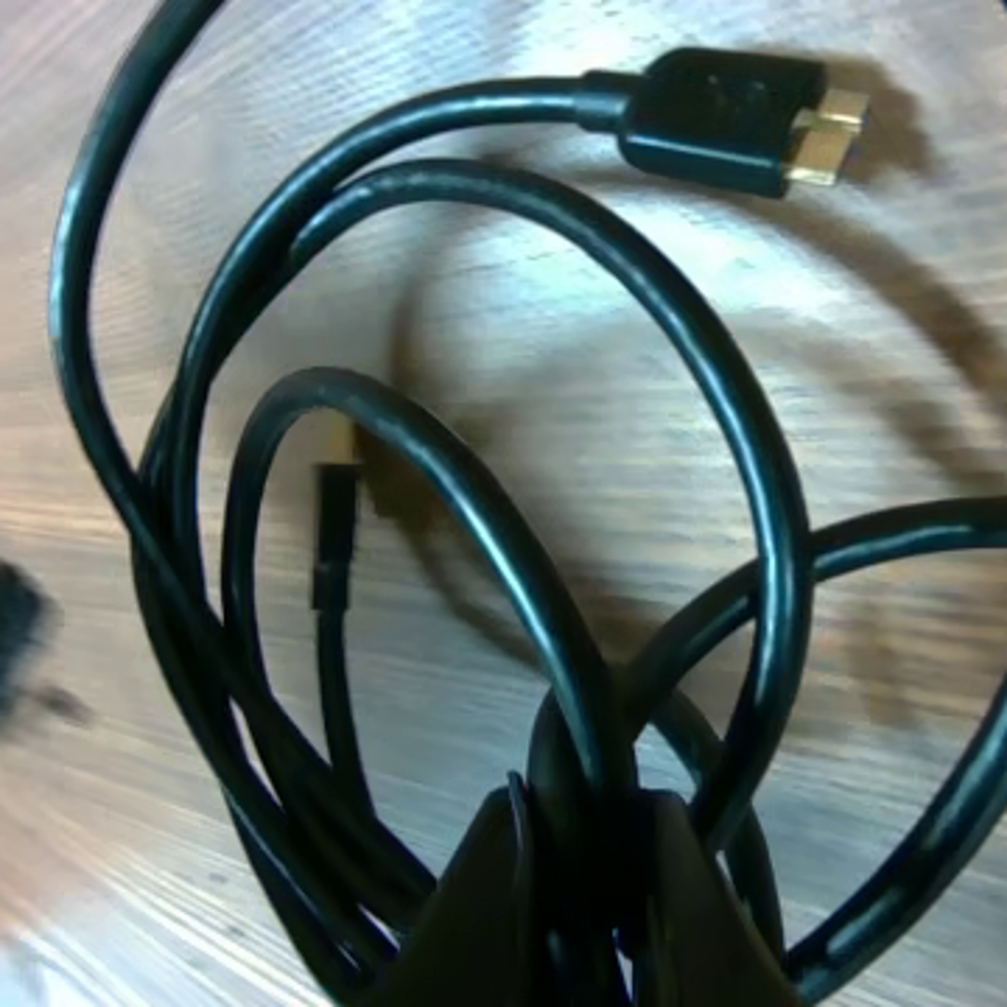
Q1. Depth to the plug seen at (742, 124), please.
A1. 9.9cm

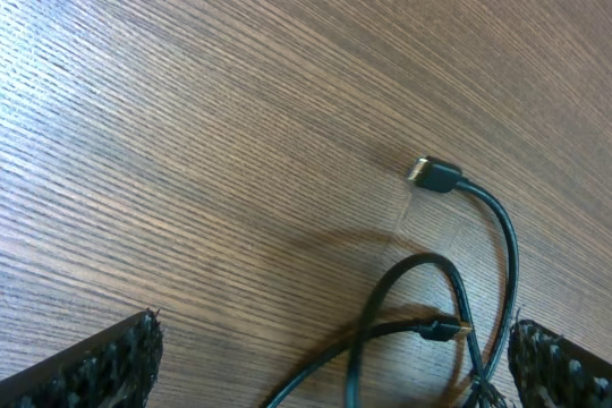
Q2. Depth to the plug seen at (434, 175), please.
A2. 19.2cm

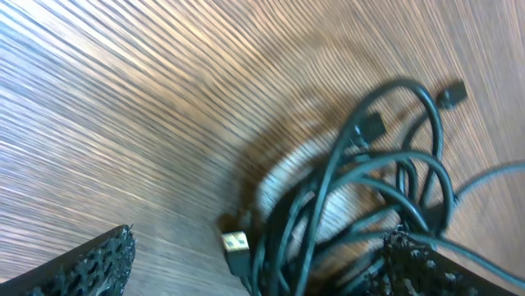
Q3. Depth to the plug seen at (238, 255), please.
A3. 13.5cm

